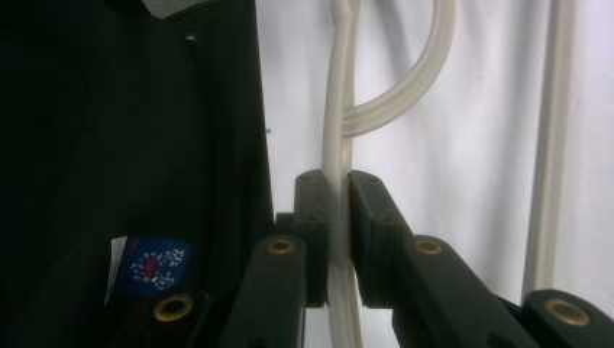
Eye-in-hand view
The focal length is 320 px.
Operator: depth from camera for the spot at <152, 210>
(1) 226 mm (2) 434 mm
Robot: 1
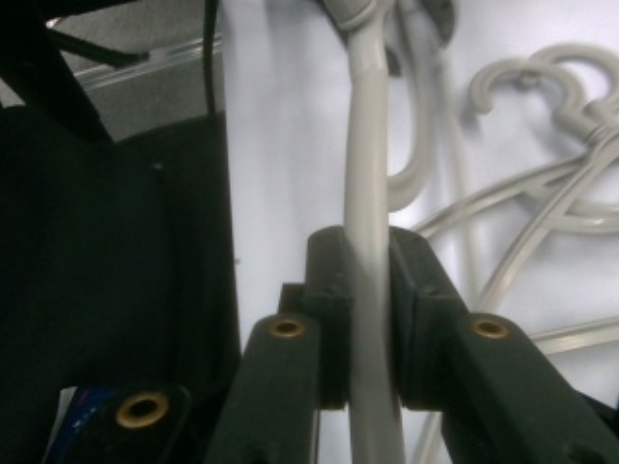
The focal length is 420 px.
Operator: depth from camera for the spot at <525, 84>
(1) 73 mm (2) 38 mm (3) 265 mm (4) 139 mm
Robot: 3
